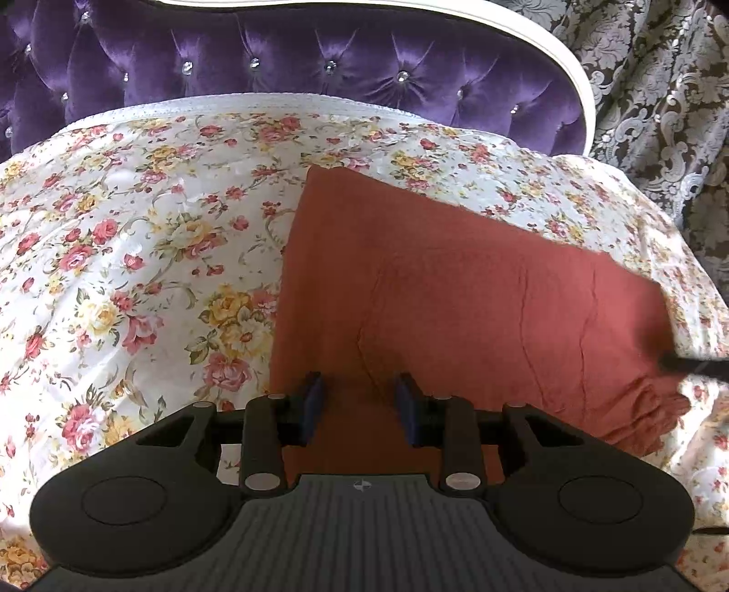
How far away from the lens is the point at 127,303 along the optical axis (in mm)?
182

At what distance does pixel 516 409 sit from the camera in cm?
8.9

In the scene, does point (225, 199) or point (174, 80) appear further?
point (174, 80)

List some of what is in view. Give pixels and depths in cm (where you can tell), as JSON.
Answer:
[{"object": "floral bedspread", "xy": [137, 251], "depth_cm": 20.6}, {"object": "purple tufted headboard", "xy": [274, 59], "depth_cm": 35.7}, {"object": "patterned curtain", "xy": [661, 91]}, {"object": "rust-red pants", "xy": [456, 296], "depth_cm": 18.1}]

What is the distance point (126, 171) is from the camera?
0.25 meters

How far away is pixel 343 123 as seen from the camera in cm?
36.5

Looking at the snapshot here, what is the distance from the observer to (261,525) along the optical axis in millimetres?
49

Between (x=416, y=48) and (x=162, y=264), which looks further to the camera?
(x=416, y=48)

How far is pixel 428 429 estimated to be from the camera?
0.314ft

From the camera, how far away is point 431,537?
0.05 meters

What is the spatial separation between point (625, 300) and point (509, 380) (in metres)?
0.12

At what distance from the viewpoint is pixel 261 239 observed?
23.5cm

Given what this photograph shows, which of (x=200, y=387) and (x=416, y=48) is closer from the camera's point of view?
(x=200, y=387)

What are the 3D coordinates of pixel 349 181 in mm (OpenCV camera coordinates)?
(-9, -90, 236)

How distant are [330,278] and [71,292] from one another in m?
0.19

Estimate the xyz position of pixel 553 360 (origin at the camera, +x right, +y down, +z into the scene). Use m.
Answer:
(0.104, 0.030, 0.164)

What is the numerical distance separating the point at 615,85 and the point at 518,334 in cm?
68.7

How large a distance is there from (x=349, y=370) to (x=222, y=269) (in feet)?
0.38
